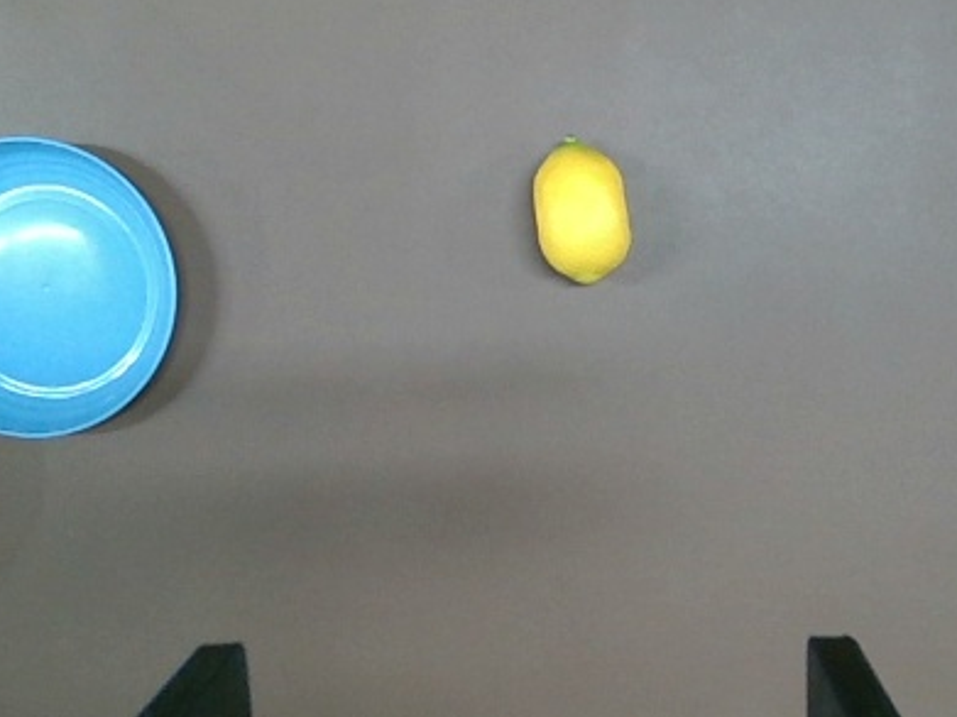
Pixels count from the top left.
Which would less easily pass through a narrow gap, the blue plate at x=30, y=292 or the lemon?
the blue plate

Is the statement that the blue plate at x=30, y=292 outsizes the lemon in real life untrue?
no

